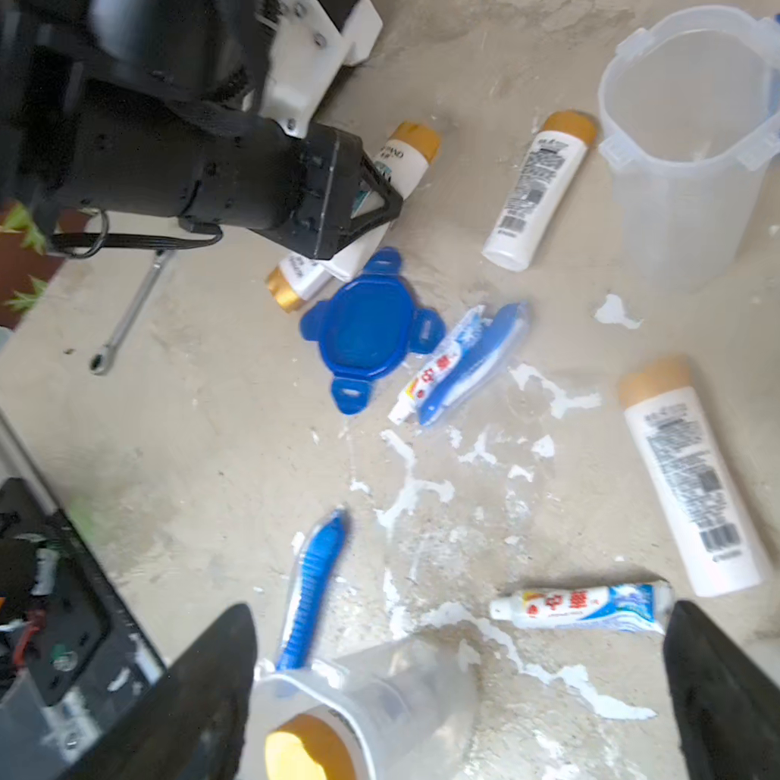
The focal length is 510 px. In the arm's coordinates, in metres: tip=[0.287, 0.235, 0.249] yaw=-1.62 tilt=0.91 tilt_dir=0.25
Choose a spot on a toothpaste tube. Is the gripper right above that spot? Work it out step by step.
Toothpaste tube: at (581, 605)
Spot straight below the gripper: (594, 591)
Gap right in the picture ≈ -0.008 m
Gap up in the picture ≈ -0.006 m
Picture right, in the arm's axes = (cos(yaw), sin(yaw)) = (cos(-1.62), sin(-1.62)) = (-0.049, -0.999)
Picture up, in the arm's axes = (-sin(yaw), cos(yaw)) = (0.999, -0.049)
Move = gap right * picture right + gap up * picture up = -0.008 * (-0.049, -0.999) + (-0.006) * (0.999, -0.049) = (-0.006, 0.008) m
Target = tip + move = (0.287, 0.235) + (-0.006, 0.008) = (0.281, 0.243) m
Distance to move = sqrt((-0.006)^2 + 0.008^2) = 0.010 m
Lined up (within 0.02 m)? 0.010 < 0.02, so yes
